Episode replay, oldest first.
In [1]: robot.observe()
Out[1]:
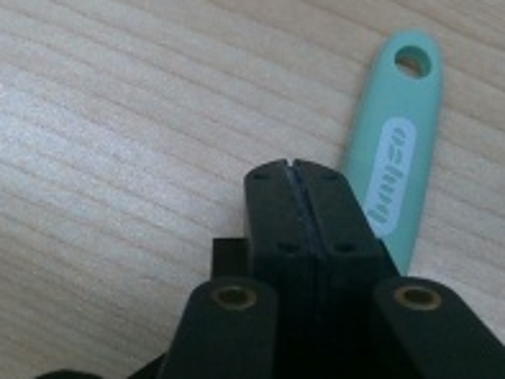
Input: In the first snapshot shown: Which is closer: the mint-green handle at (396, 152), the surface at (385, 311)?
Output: the surface at (385, 311)
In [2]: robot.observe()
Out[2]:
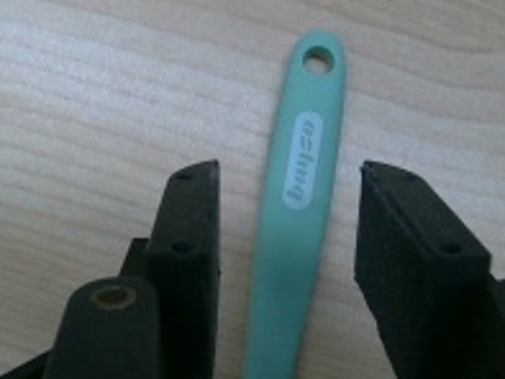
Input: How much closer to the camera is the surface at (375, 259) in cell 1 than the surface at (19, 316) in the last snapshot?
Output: 69 millimeters
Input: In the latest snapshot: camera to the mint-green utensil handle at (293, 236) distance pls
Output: 140 millimeters
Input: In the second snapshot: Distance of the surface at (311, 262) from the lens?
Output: 141 millimeters
